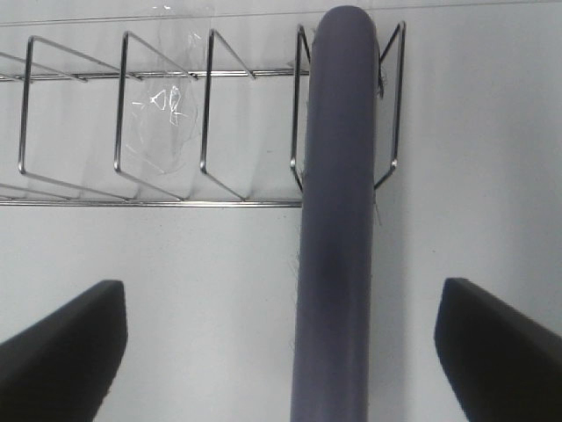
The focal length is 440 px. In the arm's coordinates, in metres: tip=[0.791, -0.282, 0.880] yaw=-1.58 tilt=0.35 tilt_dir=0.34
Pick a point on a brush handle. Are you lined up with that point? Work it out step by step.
Brush handle: pixel (338, 176)
Going straight down, the gripper lands at: (294, 275)
Offset right in the picture: about 0.017 m
Offset up in the picture: about 0.038 m
Picture right, in the arm's axes = (cos(yaw), sin(yaw)) = (cos(-1.58), sin(-1.58)) = (-0.009, -1.000)
Picture up, in the arm's axes = (-sin(yaw), cos(yaw)) = (1.000, -0.009)
Move = offset right * picture right + offset up * picture up = 0.017 * (-0.009, -1.000) + 0.038 * (1.000, -0.009) = (0.038, -0.017) m
New position = tip + move = (0.791, -0.282) + (0.038, -0.017) = (0.829, -0.299) m
Length of the move = sqrt(0.038^2 + (-0.017)^2) = 0.042 m
Lined up (within 0.02 m)? 0.042 >= 0.02, so no
